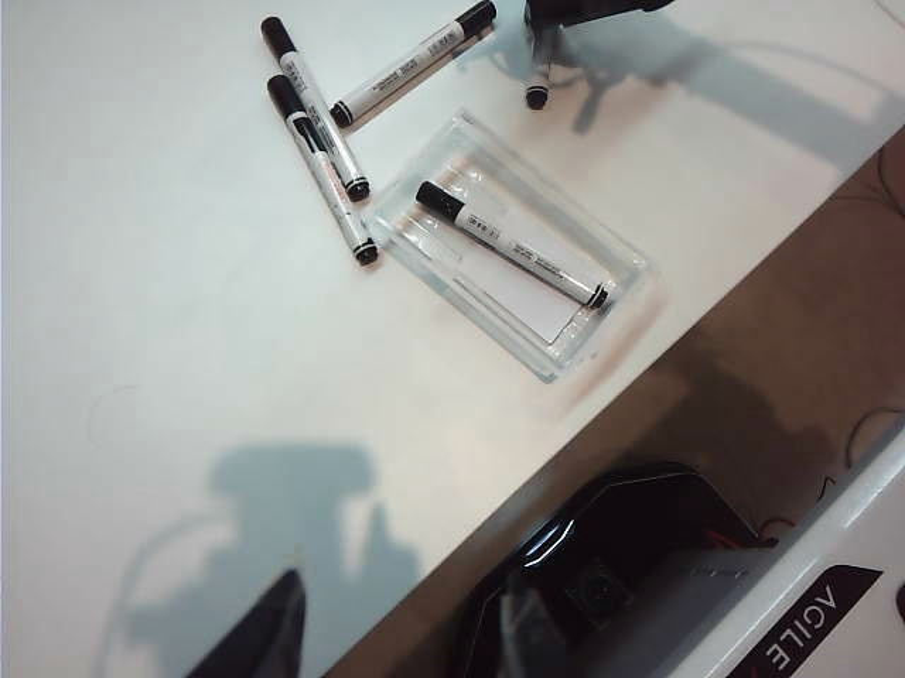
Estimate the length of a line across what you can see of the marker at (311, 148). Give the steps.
Actual size ~ 14.6 cm
Edges: (274, 76), (370, 262)
Size in the image = sqrt((370 - 274)**2 + (262 - 76)**2) = 209 px
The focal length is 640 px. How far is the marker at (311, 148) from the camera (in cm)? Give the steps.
Distance from the camera = focal length * actual size / size in the image = 640 * 14.6 / 209 = 44.7 cm
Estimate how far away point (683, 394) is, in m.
1.199
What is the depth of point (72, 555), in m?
0.377
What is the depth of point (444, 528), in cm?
39.6
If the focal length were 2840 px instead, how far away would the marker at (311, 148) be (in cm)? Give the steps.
Distance from the camera = focal length * actual size / size in the image = 2840 * 14.6 / 209 = 198.4 cm
